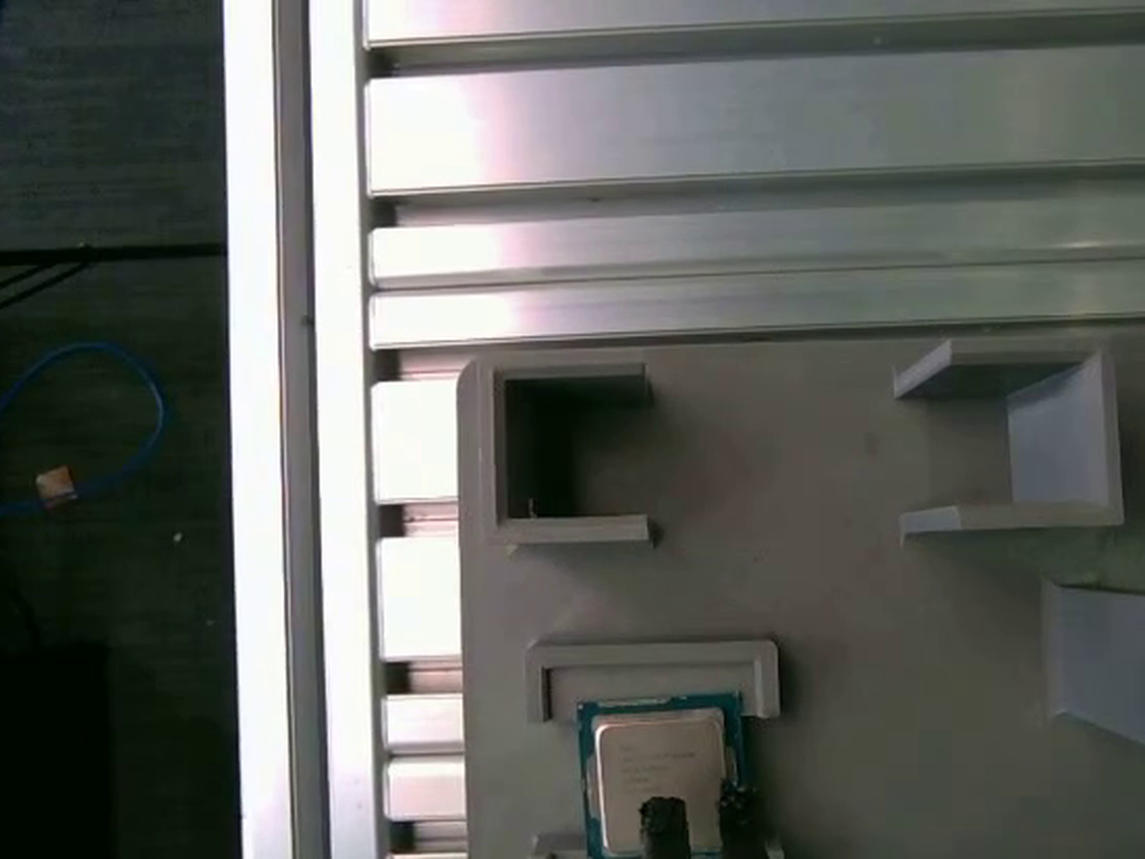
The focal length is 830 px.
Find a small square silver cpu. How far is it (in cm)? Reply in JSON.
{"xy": [650, 756], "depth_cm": 18.6}
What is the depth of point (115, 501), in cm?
108.6
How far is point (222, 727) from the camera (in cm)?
106.7
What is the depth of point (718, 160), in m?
0.211
